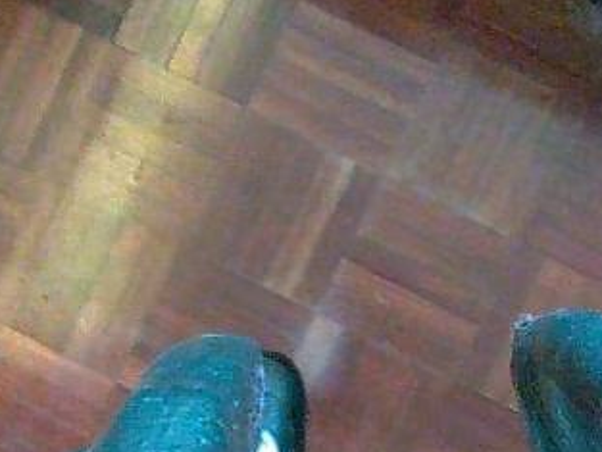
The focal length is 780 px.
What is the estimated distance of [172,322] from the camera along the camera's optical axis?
2.214 ft

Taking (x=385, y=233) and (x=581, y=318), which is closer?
(x=581, y=318)

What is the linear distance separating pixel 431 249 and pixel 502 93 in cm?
14.5

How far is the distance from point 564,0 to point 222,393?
2.149ft

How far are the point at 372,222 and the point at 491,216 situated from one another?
10.2 cm

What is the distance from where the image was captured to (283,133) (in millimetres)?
671

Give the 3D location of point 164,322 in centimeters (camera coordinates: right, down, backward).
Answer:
(-11.6, 8.4, -67.5)

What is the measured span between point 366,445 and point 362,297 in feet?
0.42

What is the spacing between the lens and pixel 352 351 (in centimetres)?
65.9

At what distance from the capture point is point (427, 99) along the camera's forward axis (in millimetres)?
660

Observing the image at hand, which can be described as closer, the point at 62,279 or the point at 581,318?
the point at 581,318

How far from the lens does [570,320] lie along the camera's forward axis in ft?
0.28

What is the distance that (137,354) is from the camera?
67.8cm

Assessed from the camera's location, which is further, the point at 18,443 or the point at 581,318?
the point at 18,443

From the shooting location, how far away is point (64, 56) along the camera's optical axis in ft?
2.28

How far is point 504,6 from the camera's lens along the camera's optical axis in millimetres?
657

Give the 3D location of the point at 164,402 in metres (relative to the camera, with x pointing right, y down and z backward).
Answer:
(-0.012, 0.016, -0.072)

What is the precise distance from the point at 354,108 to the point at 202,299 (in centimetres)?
20.7

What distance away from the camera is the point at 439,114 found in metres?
0.66

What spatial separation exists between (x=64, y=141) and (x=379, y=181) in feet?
0.89

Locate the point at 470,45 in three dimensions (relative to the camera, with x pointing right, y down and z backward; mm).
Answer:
(143, -152, -659)
